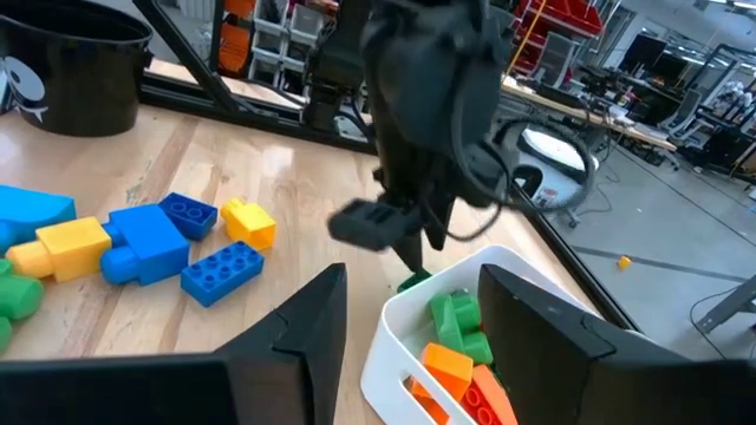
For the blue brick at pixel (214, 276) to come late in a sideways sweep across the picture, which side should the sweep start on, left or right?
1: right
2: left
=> 1
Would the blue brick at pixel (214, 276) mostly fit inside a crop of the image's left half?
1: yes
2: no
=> 1
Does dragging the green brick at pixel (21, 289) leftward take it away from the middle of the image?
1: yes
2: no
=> 1
